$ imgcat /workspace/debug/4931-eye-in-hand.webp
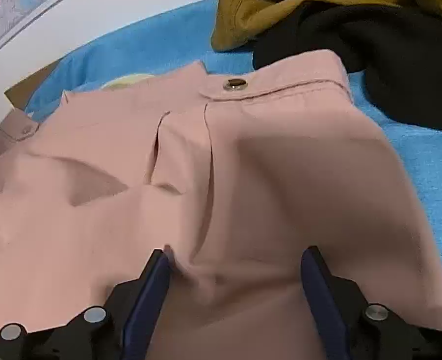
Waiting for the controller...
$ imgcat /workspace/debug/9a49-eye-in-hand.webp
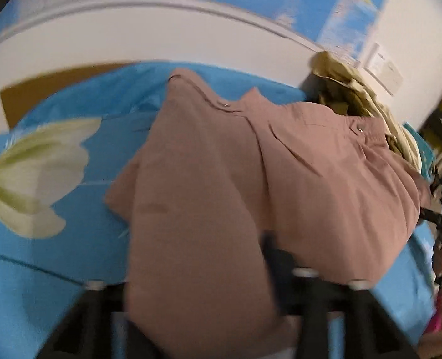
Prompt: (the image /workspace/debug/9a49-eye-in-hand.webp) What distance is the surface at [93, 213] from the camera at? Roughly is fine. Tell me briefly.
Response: Somewhere near 5 in.

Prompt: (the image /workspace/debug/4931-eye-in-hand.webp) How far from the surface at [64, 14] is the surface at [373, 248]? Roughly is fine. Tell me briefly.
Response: ~21 in

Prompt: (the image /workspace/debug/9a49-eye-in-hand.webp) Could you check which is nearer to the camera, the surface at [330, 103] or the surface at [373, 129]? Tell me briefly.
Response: The surface at [373, 129] is closer.

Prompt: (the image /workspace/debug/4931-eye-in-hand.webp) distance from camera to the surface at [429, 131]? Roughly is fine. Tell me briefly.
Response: Roughly 6 in from the viewpoint.

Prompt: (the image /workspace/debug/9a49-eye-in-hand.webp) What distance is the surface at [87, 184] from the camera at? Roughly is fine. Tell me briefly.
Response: 5 in.

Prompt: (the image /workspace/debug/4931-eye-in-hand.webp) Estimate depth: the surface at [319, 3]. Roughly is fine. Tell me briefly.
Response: About 8 in from the camera.

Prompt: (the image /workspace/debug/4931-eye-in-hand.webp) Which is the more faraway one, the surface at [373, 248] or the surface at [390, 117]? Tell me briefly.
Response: Farther: the surface at [390, 117]

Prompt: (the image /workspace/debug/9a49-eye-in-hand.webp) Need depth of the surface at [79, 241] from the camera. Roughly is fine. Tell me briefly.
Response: The depth is 4 in.

